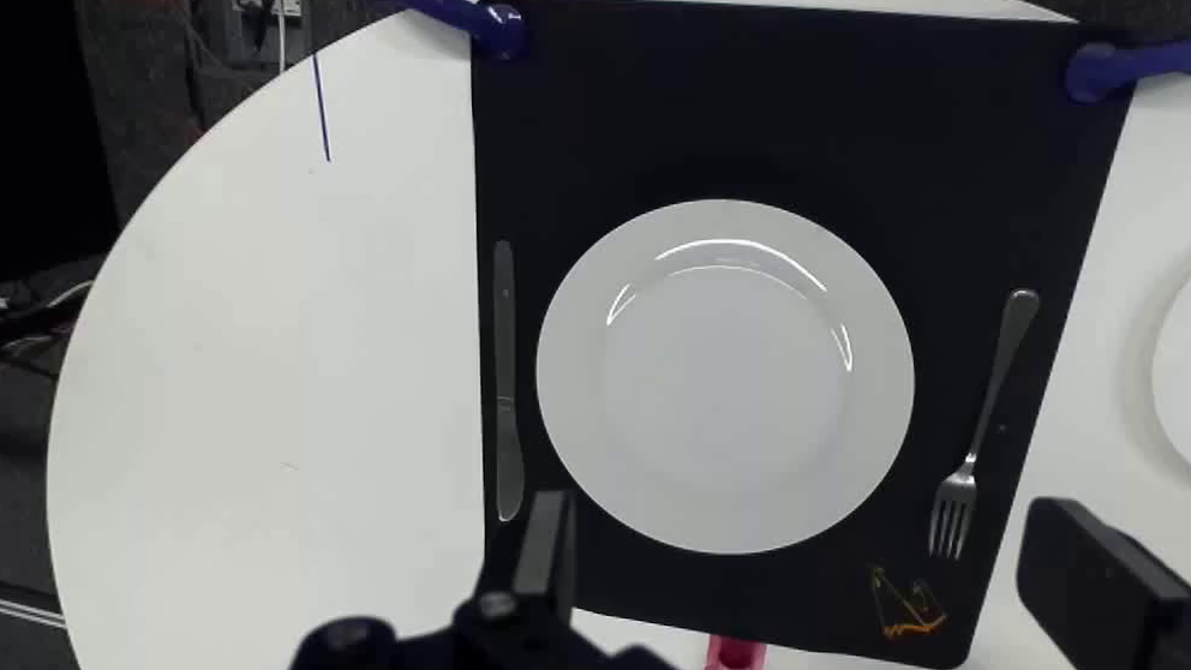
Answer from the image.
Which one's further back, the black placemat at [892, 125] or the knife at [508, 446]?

the knife

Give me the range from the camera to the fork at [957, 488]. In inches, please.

21.2 inches

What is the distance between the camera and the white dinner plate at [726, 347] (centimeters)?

52.5 centimeters

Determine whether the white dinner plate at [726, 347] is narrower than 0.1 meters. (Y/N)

N

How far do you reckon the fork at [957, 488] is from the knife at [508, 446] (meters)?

0.310 meters

